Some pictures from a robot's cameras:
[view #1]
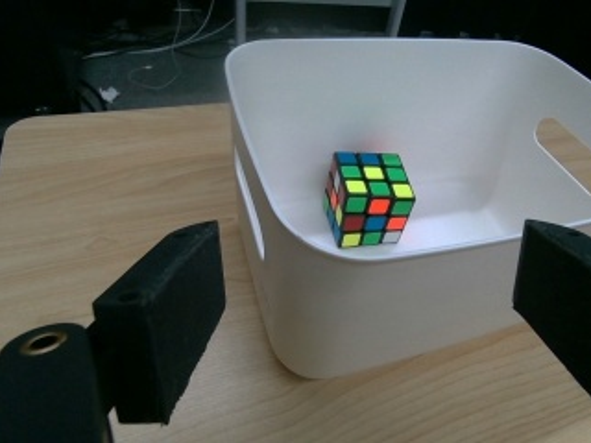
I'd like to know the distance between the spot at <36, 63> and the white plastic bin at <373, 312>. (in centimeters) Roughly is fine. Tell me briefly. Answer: About 149 cm apart.
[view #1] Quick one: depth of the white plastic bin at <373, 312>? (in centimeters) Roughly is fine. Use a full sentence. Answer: The camera is 19 cm from the white plastic bin at <373, 312>.
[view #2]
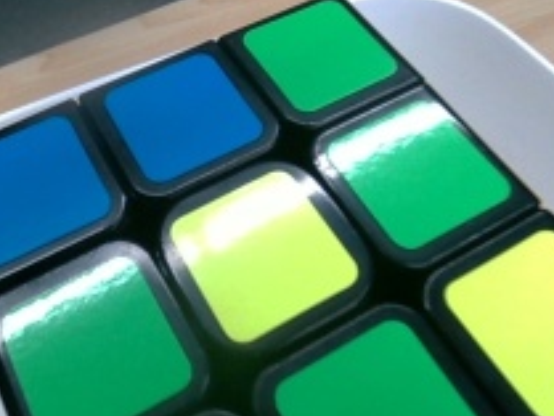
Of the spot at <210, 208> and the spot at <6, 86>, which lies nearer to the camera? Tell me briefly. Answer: The closer one is the spot at <210, 208>.
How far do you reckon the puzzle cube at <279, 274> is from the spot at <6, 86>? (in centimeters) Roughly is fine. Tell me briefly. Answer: Approximately 33 cm.
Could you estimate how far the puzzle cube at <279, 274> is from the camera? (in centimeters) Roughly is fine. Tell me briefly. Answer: Its depth is about 6 cm.
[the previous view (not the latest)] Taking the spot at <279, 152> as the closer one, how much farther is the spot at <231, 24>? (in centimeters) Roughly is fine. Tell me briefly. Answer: It's 177 cm deeper.
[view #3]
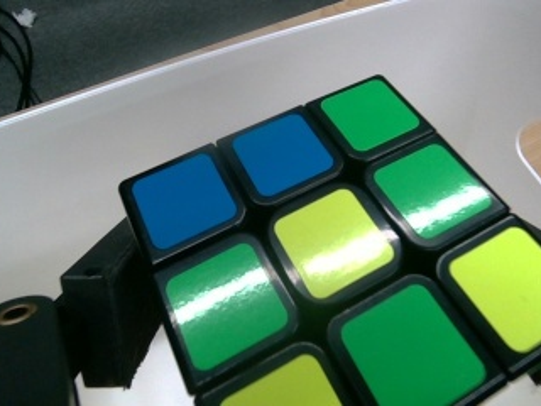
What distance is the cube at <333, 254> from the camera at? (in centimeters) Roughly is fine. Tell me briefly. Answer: Approximately 6 cm.
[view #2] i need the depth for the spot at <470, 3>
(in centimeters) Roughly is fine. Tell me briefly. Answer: 43 cm from the camera.
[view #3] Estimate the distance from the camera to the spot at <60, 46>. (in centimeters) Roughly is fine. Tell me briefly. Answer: It's roughly 126 cm from the lens.
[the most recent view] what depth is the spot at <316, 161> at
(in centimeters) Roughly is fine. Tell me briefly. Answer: The spot at <316, 161> sits about 6 cm away.
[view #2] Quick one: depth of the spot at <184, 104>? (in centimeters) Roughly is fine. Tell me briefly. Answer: Estimated at 6 cm.
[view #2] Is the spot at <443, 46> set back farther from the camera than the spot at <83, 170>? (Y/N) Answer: Y
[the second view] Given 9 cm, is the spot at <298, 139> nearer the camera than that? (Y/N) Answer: Y
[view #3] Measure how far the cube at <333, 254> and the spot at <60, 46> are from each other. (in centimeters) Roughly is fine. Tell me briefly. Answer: approx 150 cm
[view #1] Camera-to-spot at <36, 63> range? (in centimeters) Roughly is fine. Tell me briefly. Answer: Roughly 130 cm.
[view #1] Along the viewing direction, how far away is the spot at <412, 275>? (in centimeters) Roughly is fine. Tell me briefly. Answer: Roughly 17 cm from the viewpoint.
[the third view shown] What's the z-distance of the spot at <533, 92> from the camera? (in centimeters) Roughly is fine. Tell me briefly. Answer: About 16 cm.
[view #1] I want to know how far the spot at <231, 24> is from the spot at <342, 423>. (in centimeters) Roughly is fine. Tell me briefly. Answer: ~219 cm
